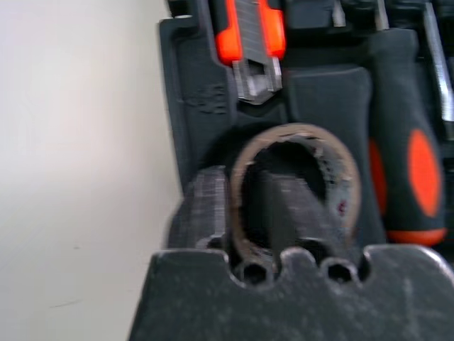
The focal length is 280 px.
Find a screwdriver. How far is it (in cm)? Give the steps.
Location: (248, 26)
Edges: (218, 54), (285, 47)
Apparent size = sqrt((285 - 218)**2 + (54 - 47)**2) = 67 px
Physical size ~ 2.6 cm
Depth = focal length * physical size / apparent size = 280 * 2.6 / 67 = 10.9 cm
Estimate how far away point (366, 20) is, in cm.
10.9
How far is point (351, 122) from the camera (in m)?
0.099
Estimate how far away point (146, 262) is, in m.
0.103
